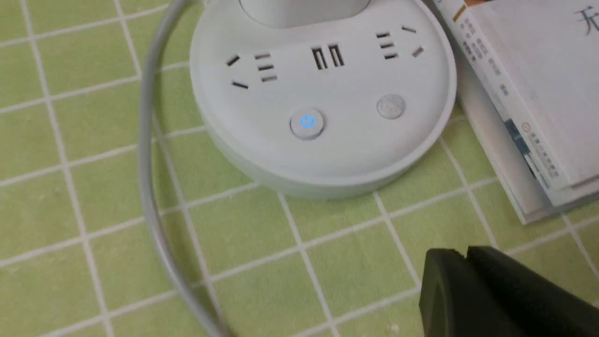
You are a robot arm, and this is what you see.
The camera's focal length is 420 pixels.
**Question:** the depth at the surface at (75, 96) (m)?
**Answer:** approximately 0.231 meters

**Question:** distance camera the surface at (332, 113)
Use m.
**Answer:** approximately 0.207 meters

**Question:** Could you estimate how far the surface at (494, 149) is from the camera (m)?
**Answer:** approximately 0.230 meters

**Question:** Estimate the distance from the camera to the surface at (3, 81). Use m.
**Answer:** approximately 0.230 meters

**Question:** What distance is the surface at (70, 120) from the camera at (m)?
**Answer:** approximately 0.227 meters

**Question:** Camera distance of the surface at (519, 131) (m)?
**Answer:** approximately 0.211 meters

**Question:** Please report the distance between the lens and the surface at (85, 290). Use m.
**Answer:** approximately 0.201 meters

